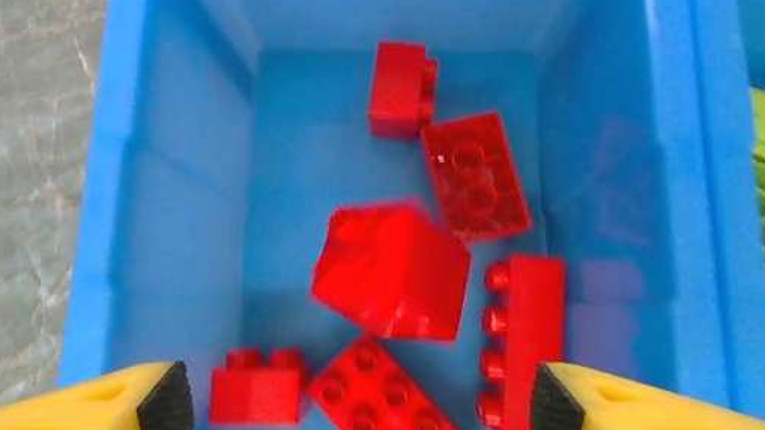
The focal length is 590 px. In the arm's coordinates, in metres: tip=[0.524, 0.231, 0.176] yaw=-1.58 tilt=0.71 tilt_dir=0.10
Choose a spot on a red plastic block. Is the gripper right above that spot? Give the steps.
Red plastic block: at (388, 421)
Spot straight below the gripper: (393, 351)
Gap right in the picture ≈ -0.002 m
Gap up in the picture ≈ -0.024 m
Picture right, in the arm's axes = (cos(yaw), sin(yaw)) = (cos(-1.58), sin(-1.58)) = (-0.009, -1.000)
Picture up, in the arm's axes = (-sin(yaw), cos(yaw)) = (1.000, -0.009)
Move = gap right * picture right + gap up * picture up = -0.002 * (-0.009, -1.000) + (-0.024) * (1.000, -0.009) = (-0.024, 0.002) m
Target = tip + move = (0.524, 0.231) + (-0.024, 0.002) = (0.500, 0.233) m
Distance to move = sqrt((-0.024)^2 + 0.002^2) = 0.024 m
Lined up (within 0.02 m)? 0.024 >= 0.02, so no
